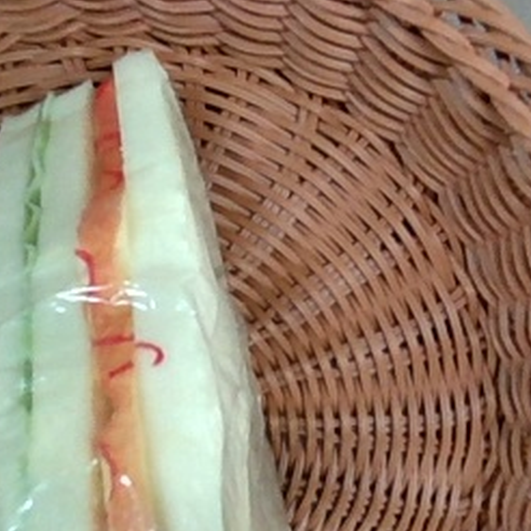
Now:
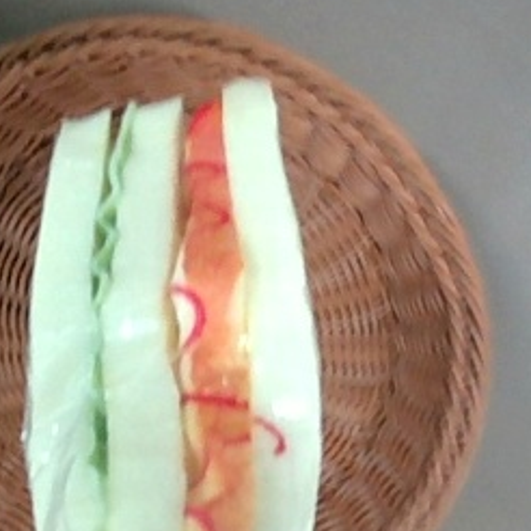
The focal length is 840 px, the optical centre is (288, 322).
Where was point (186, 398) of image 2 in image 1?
moved
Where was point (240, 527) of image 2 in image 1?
moved
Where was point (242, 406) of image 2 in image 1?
moved
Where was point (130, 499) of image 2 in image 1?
moved
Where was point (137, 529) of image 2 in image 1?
moved
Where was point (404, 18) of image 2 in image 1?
out of view
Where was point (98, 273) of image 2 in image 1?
moved
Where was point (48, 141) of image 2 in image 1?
out of view
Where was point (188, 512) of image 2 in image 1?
moved
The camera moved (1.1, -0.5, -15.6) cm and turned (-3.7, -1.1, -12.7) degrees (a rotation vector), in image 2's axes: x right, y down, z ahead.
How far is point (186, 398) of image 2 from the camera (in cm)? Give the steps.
In image 1: it moved, so can't triangulate
Depth by eye ≈ 13.6 cm
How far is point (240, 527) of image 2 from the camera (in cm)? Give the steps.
In image 1: it moved, so can't triangulate
Depth by eye ≈ 13.3 cm
